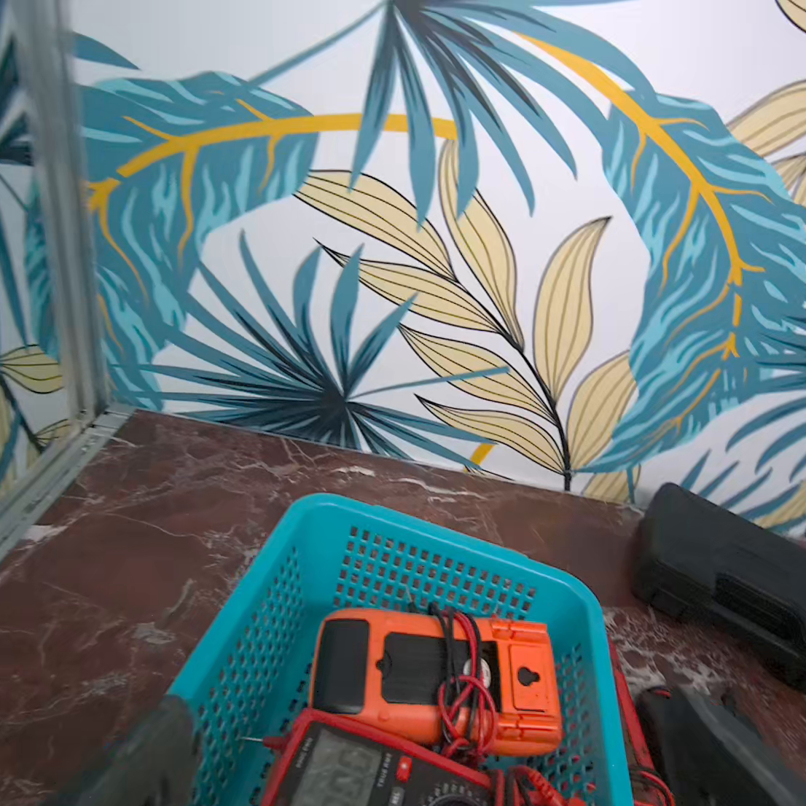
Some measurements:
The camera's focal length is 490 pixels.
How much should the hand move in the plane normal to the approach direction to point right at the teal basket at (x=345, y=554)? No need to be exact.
left: 3 in; down: 7 in
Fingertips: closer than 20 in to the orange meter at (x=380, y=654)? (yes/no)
yes
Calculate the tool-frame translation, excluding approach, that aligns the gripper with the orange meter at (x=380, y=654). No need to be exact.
left: 1 in; down: 7 in
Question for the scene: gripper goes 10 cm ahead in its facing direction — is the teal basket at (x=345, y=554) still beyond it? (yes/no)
yes
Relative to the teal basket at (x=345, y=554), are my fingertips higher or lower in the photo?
lower
